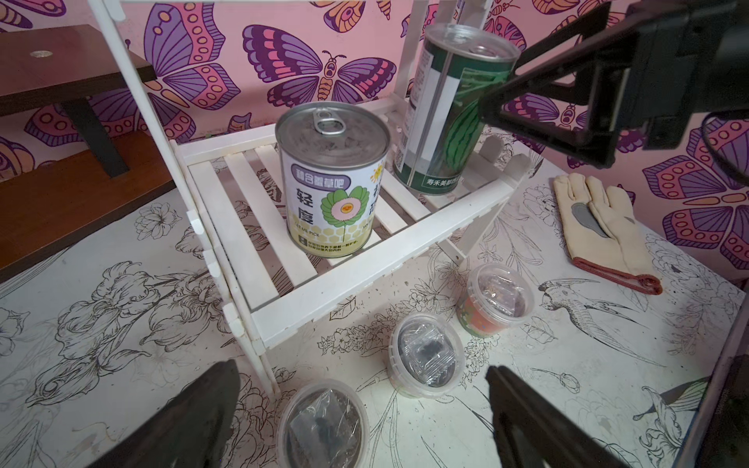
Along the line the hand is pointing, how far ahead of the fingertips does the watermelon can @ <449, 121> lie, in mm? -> Approx. 166 millimeters.
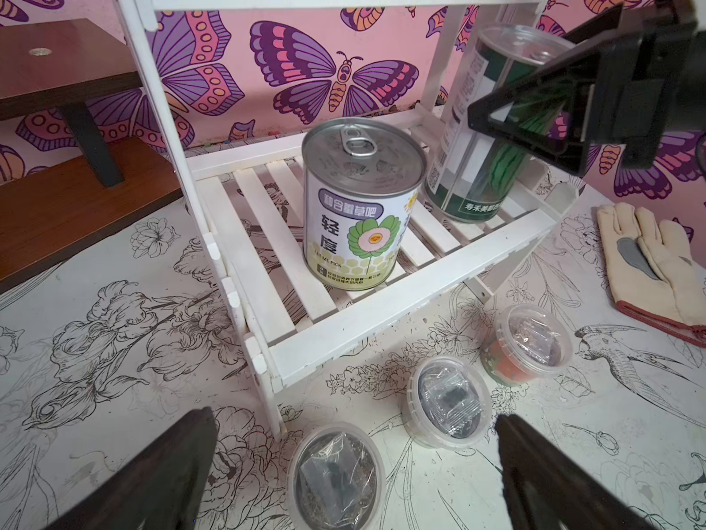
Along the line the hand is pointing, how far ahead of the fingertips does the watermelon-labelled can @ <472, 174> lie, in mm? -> Approx. 176 millimeters.
